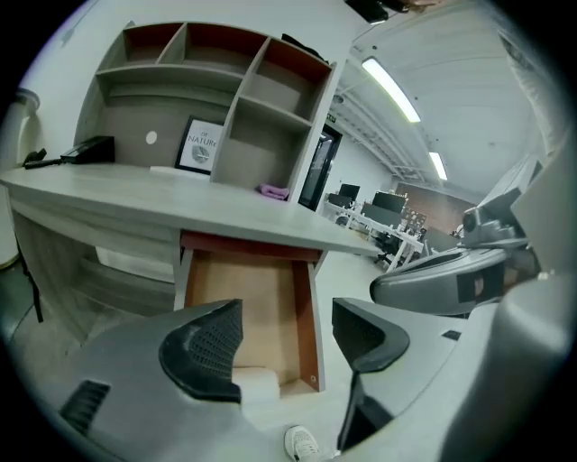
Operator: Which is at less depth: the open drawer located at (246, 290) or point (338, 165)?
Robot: open drawer located at (246, 290)
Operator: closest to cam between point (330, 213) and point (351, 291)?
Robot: point (351, 291)
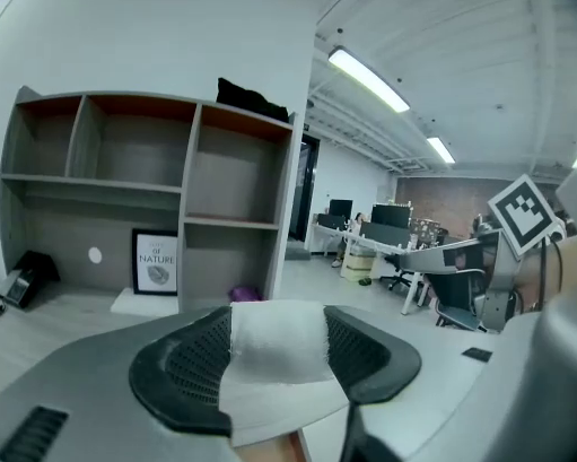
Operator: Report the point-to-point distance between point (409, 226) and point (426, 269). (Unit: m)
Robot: 2.2
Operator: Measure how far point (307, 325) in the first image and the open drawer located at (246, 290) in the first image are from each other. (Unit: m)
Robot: 0.1
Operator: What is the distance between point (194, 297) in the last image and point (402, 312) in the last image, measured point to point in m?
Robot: 2.4
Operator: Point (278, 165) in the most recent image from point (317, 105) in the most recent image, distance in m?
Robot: 2.5
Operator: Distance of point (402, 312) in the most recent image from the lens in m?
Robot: 1.9
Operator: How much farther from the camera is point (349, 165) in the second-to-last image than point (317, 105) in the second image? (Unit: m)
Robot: 1.2
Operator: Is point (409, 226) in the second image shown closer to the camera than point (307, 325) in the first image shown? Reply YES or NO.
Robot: NO.
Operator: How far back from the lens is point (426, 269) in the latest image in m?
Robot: 0.2
